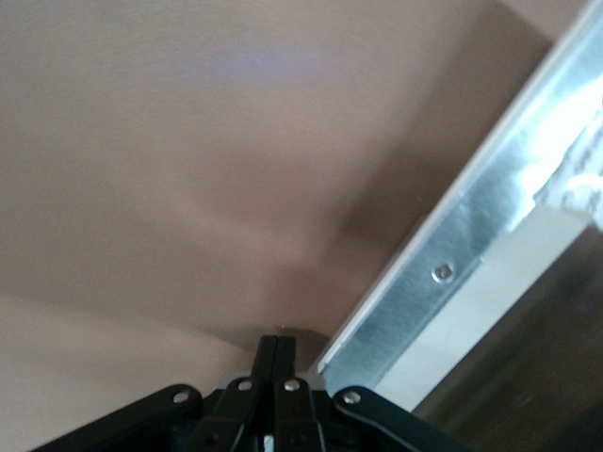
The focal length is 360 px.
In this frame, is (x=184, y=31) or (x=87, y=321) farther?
(x=87, y=321)

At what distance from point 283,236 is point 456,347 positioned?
0.086 m

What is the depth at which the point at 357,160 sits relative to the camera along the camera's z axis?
0.134 m

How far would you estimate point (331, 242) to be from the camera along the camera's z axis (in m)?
0.147

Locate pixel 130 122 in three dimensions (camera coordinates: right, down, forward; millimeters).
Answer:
(-63, -37, 130)

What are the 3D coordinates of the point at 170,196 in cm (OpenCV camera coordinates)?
(-5.2, -1.2, 14.0)

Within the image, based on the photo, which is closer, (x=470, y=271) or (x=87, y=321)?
(x=470, y=271)

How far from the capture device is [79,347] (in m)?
0.167

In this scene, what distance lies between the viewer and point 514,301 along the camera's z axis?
0.144m

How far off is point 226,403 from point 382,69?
0.115 meters

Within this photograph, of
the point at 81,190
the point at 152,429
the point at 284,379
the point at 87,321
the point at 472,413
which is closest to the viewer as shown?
the point at 152,429

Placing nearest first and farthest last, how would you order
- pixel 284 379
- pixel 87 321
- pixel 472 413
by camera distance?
pixel 284 379 < pixel 87 321 < pixel 472 413

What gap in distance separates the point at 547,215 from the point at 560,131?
34 millimetres

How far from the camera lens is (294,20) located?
117mm

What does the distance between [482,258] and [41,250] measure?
17.1 centimetres

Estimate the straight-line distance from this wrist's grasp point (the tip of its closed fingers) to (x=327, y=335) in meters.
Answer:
0.022

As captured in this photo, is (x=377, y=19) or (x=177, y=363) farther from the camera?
(x=177, y=363)

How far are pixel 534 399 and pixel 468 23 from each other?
6.93 inches

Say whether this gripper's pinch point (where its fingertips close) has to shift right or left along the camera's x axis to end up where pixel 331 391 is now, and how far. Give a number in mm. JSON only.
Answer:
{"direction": "right", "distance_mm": 20}

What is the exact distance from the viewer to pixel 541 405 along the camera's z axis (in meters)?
0.181

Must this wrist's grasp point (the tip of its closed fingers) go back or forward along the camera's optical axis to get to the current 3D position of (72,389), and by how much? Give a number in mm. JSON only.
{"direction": "forward", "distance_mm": 22}

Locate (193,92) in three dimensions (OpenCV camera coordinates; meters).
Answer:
(-0.039, -0.047, 0.126)

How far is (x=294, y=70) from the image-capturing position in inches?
4.84

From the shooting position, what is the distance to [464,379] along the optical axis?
0.174 m

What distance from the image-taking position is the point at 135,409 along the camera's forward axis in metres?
0.095

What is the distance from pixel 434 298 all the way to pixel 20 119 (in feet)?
0.528

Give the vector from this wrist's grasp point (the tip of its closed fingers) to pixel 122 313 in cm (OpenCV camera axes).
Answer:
(-7.1, -1.5, 0.5)
